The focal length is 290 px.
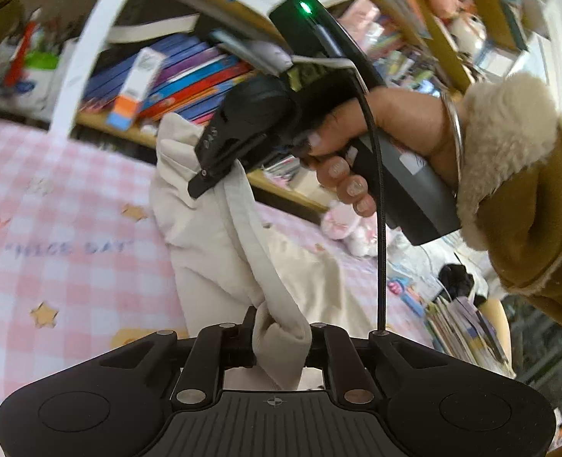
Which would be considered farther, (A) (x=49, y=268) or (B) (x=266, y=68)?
(B) (x=266, y=68)

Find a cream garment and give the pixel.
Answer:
(214, 244)

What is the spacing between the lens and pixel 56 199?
273mm

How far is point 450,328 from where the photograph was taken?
0.616 metres

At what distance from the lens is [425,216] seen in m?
0.162

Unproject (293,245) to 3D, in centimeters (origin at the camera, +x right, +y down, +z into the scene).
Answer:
(2.4, 3.1, 53.2)

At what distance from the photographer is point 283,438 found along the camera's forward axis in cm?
4.5

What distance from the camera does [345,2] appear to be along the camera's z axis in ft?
1.333

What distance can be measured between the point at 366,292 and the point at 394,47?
1.931ft

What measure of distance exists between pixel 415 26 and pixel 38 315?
800mm

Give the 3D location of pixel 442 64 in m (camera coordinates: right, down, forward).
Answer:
(0.447, -0.459, 0.609)

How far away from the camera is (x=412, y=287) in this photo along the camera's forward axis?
0.772 metres

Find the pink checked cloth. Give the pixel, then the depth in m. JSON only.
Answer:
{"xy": [64, 224], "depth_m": 0.258}

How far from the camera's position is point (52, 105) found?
1.218 ft

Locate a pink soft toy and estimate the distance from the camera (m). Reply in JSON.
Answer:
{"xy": [348, 224], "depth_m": 0.703}

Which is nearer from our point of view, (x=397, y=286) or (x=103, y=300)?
(x=103, y=300)

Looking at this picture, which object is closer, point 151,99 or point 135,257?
point 135,257

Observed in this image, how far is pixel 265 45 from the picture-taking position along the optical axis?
430 millimetres

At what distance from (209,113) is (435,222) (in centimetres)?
51.5

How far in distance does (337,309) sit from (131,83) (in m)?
0.511
